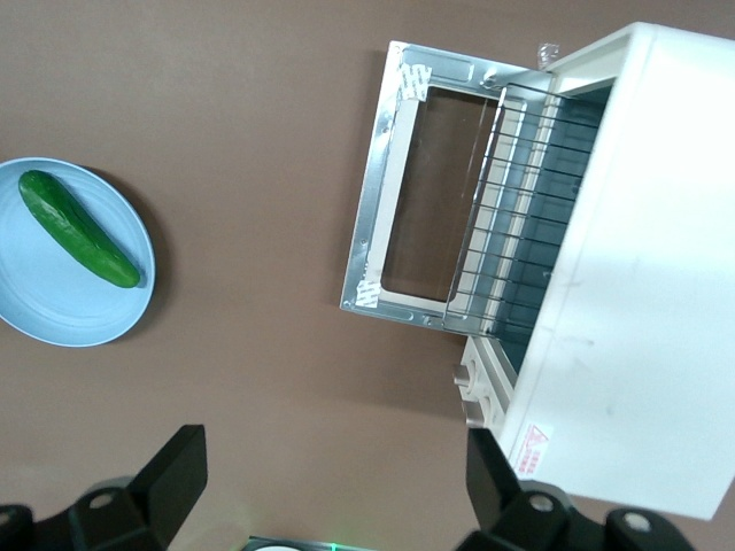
depth of the surface at column 549, row 134: 434 mm.
the plate at column 46, row 311 camera distance: 549 mm.
line length the door at column 389, row 195 to the plate at column 46, row 311: 452 mm.
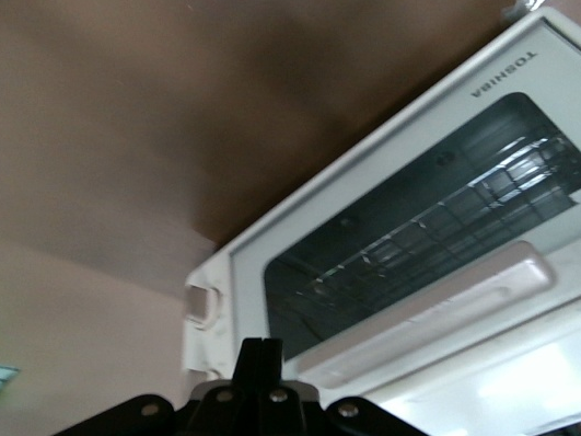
depth of the surface at column 198, row 121: 317 mm.
the surface at column 262, row 134 camera distance: 335 mm.
line length the surface at column 477, row 414 to the surface at column 439, row 334: 93 mm.
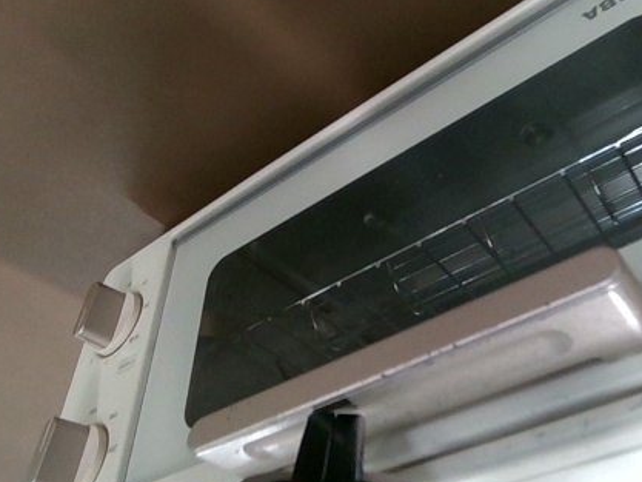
depth of the surface at column 305, row 13: 273 mm.
the surface at column 48, row 10 camera distance: 273 mm.
line length the surface at column 476, row 219 to the surface at column 82, row 42: 201 mm.
